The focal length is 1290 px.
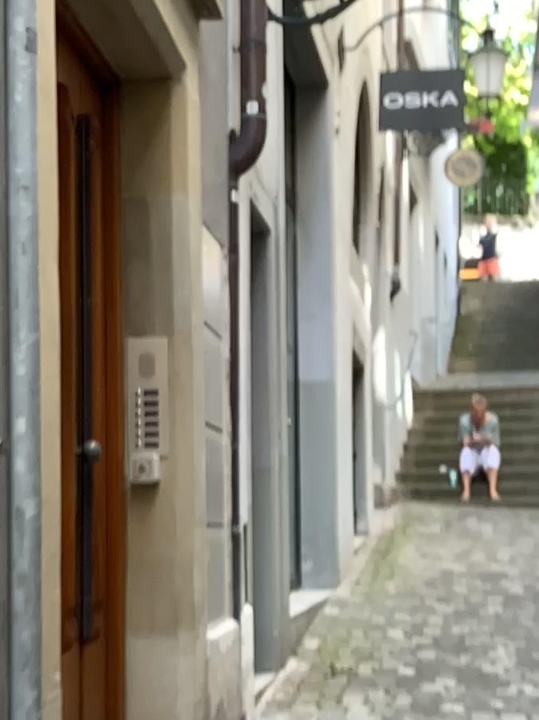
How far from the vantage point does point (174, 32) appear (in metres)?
3.62

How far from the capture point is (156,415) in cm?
372

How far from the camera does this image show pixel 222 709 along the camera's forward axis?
428cm

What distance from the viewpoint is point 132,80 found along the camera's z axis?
12.1 ft

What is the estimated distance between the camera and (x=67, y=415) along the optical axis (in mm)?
3273

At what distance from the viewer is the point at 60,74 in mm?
3083

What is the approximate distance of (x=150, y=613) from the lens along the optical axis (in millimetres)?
3605

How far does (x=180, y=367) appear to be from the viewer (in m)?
3.86

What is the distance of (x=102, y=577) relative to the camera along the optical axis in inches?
136
